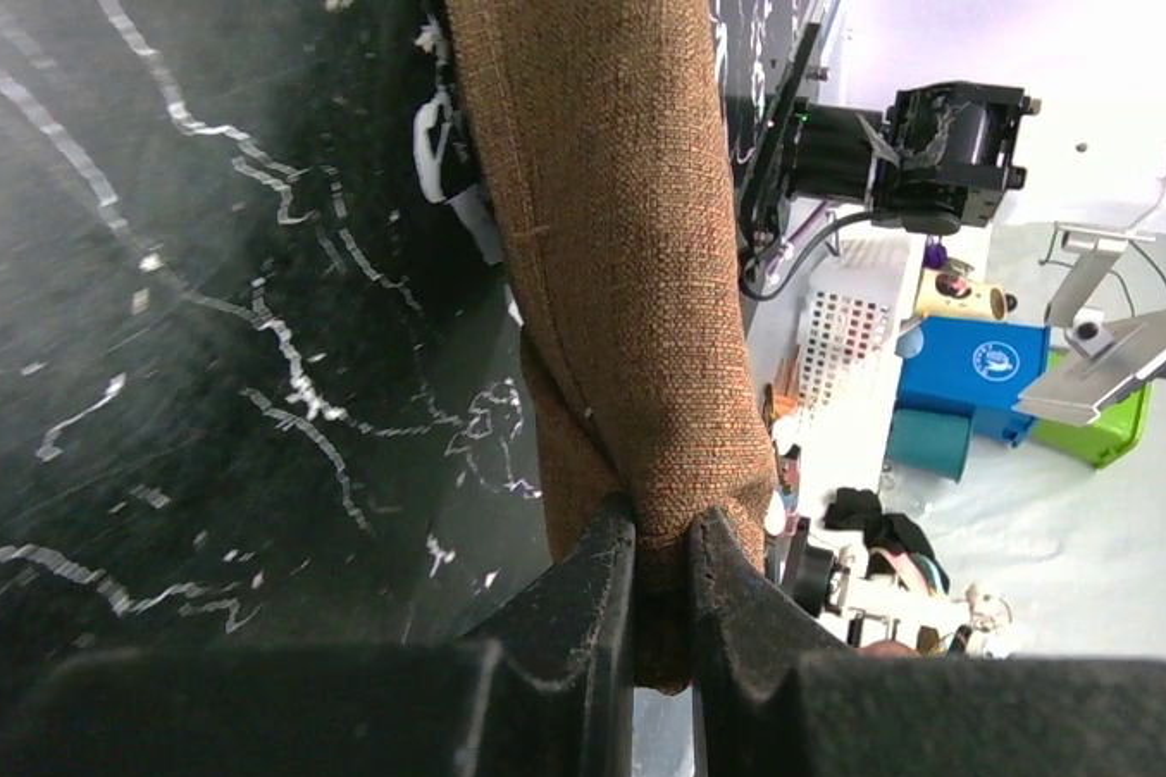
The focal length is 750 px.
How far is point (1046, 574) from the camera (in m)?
2.667
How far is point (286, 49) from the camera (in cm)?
11.5
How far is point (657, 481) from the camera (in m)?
0.128
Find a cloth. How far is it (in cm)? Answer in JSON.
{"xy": [588, 85], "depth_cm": 12.8}
